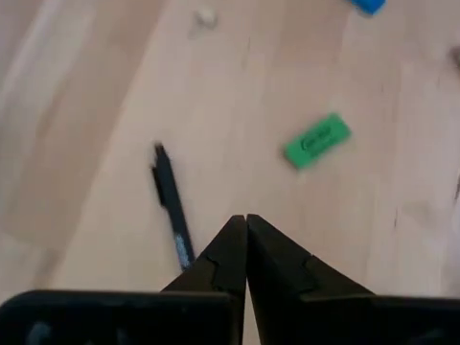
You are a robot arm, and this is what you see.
- Seen from the wrist camera, if the arm fetches the green eraser and brings it back to the gripper's starting point, is the trip out a move to the left?
- no
- Is there more horizontal room between the green eraser and the right edge of the photo than between it and the left edge?
- no
